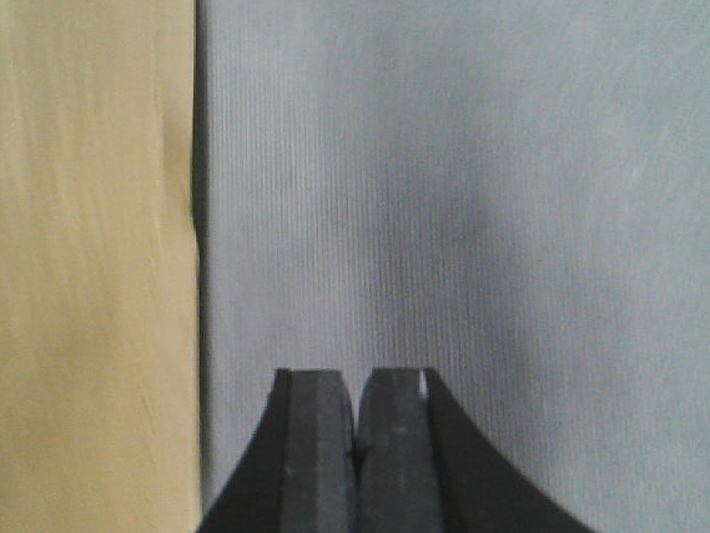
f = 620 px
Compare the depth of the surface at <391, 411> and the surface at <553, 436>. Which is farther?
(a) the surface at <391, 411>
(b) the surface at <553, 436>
(b) the surface at <553, 436>
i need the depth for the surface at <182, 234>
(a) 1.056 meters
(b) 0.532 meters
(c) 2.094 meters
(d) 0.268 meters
(d) 0.268 meters
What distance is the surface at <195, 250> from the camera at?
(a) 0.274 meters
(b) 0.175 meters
(a) 0.274 meters
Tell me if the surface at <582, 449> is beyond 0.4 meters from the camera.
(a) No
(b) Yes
(a) No
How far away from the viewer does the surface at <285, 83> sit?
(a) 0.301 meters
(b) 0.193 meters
(a) 0.301 meters
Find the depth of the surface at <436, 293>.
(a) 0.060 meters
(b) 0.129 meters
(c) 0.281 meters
(c) 0.281 meters
